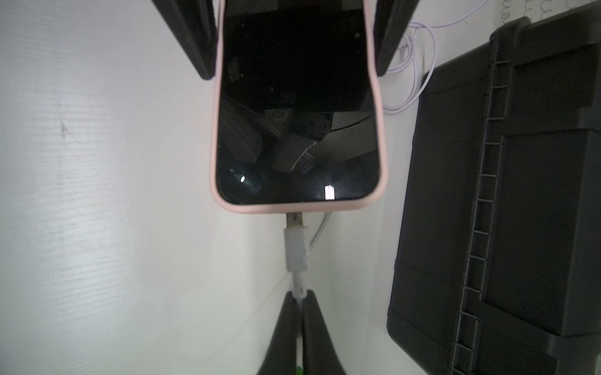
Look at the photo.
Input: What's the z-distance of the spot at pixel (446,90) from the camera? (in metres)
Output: 0.290 m
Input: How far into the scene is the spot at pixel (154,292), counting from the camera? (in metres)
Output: 0.187 m
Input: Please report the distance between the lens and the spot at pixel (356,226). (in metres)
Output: 0.296 m
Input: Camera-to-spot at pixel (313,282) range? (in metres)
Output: 0.267 m
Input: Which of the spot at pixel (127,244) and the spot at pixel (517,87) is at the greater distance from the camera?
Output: the spot at pixel (517,87)
